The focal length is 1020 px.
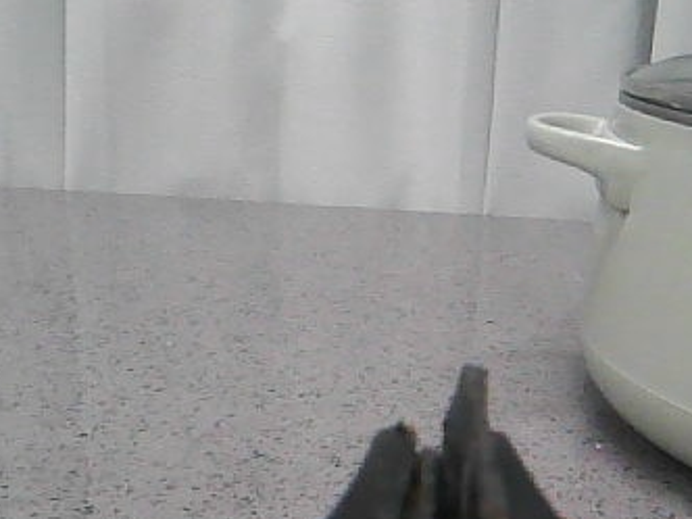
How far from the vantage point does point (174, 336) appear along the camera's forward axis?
508 mm

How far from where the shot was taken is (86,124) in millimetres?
783

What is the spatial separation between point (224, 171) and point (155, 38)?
0.11 m

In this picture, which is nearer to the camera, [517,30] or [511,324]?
[511,324]

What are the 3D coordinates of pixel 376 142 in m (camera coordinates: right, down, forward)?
(0.023, -0.089, 0.781)

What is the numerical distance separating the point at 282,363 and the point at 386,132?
34.1 cm

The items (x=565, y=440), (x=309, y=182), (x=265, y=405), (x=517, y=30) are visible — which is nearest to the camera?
(x=565, y=440)

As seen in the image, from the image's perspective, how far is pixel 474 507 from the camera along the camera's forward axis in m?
0.10

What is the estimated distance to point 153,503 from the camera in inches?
13.79

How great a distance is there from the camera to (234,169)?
0.79m

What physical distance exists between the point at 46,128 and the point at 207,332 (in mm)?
339

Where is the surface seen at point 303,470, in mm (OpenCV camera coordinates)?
(-15, 76, 373)

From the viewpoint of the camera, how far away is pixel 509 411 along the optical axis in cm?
42.8

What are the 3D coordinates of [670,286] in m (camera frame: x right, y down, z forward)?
(0.111, 0.009, 0.343)

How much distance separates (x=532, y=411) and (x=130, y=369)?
178mm

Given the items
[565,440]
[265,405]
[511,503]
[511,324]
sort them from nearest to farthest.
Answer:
[511,503], [565,440], [265,405], [511,324]

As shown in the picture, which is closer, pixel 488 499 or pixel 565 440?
pixel 488 499

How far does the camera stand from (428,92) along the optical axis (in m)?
0.77

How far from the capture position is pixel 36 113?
30.80 inches

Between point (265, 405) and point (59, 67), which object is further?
point (59, 67)

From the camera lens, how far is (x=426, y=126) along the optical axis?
77.3cm

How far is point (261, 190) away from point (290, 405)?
1.269 ft

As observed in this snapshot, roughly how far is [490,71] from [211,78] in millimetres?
206
